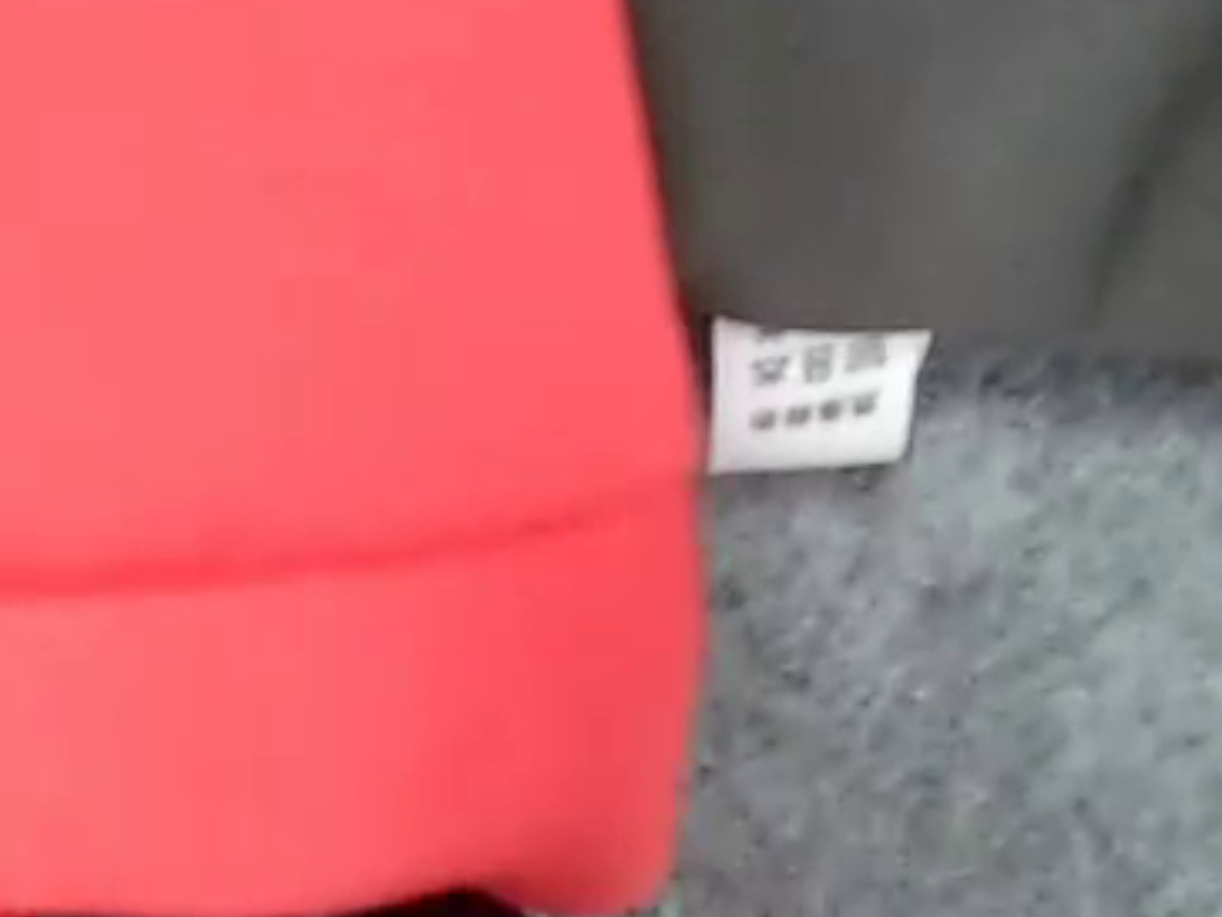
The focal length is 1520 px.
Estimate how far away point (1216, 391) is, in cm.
11.7
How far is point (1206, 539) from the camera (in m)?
0.121
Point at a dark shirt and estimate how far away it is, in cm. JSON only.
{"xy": [1052, 82], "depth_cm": 9.9}
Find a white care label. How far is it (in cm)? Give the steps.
Pixel: (817, 401)
Endpoints: (708, 396), (916, 401)
Span in pixels = √((916 − 708)² + (401 − 396)²) = 208 px
Real span ≈ 1.5 cm
Distance from the camera = focal length × real span / span in pixels = 1520 × 1.5 / 208 = 11.0 cm
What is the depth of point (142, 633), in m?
0.111
